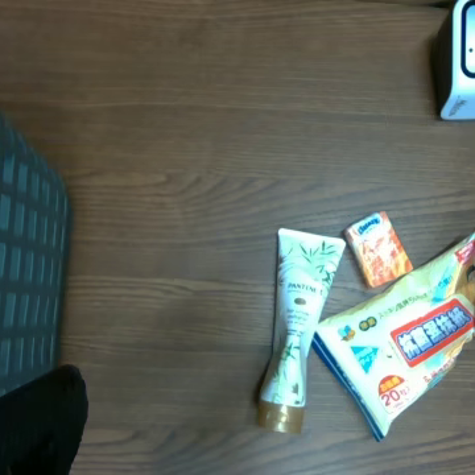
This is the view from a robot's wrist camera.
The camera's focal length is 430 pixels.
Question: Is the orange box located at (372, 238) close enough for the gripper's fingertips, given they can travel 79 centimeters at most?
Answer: yes

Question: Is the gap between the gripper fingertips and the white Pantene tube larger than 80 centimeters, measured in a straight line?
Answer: no

